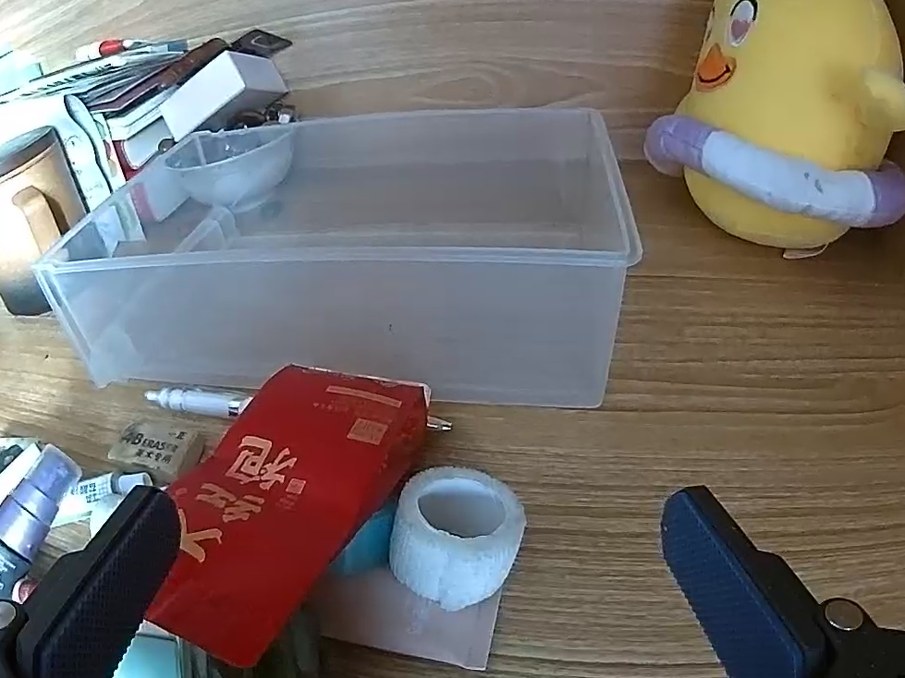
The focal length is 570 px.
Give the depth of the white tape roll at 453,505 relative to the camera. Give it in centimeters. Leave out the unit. 17.0
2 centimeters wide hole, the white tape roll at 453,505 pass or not no
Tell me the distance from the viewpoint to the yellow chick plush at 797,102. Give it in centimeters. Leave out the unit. 21.2
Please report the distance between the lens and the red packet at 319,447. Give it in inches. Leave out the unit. 6.7
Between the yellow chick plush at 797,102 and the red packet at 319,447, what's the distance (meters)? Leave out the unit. 0.258
